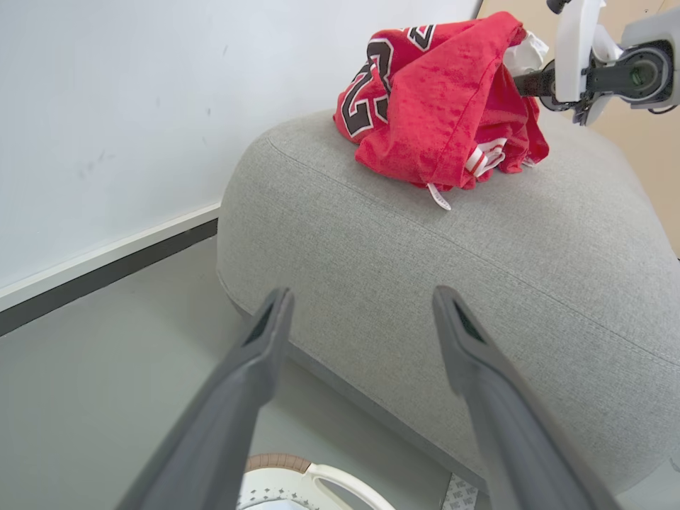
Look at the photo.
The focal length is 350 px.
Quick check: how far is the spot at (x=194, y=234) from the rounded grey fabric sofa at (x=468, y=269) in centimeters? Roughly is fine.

56 centimeters

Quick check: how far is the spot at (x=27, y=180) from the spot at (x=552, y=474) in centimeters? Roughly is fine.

57 centimeters

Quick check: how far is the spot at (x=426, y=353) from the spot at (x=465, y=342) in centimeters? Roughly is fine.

28 centimeters

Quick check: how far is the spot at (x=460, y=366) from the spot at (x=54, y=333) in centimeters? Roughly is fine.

61 centimeters

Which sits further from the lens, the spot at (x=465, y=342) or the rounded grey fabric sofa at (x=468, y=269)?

the rounded grey fabric sofa at (x=468, y=269)

